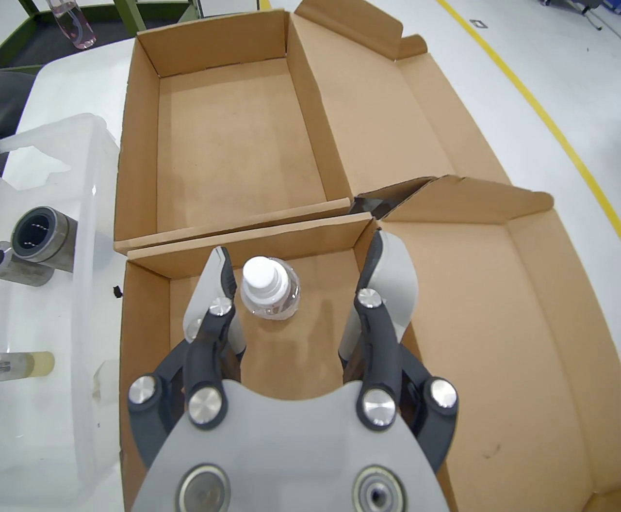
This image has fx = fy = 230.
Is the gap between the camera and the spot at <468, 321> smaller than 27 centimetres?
yes

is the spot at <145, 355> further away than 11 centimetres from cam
yes

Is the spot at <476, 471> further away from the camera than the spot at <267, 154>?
no

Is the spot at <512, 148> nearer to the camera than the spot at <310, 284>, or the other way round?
spot at <310, 284>

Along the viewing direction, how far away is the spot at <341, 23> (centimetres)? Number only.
32.8

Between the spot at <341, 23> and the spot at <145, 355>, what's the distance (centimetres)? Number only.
48.9

